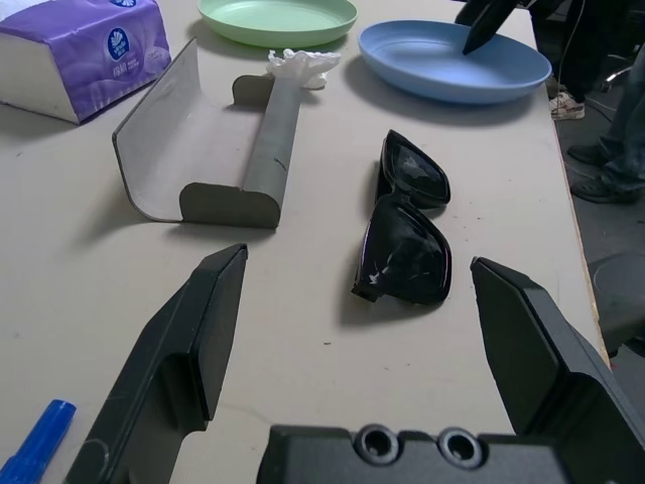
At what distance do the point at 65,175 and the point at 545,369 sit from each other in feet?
0.980

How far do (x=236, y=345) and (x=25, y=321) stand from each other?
0.340 feet

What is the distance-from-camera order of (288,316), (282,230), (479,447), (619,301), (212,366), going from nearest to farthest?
(479,447), (212,366), (288,316), (282,230), (619,301)

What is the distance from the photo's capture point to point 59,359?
0.181m

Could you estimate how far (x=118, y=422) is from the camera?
0.064m

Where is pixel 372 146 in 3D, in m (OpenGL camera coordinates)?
(0.041, 0.079, -0.325)

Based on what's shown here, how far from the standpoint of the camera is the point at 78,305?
0.661 ft

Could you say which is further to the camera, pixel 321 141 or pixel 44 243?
pixel 321 141

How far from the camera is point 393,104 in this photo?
1.246 ft

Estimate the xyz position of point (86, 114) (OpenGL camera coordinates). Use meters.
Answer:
(-0.185, 0.101, -0.310)

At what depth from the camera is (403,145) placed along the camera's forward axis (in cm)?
28.3

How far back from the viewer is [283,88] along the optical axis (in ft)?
1.059

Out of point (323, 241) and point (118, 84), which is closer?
point (323, 241)

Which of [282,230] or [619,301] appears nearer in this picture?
[282,230]

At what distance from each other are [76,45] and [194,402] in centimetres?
30.4

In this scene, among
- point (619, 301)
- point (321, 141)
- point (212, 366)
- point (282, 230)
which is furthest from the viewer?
point (619, 301)

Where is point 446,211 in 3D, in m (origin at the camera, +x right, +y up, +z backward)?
(0.086, 0.022, -0.276)

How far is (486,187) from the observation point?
0.981ft

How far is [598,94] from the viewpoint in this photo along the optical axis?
222.8 cm

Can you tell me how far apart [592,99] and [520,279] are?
8.730 feet

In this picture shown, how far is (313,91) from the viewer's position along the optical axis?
38.6 cm

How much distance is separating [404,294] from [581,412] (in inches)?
5.23

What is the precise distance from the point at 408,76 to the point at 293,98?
120 millimetres
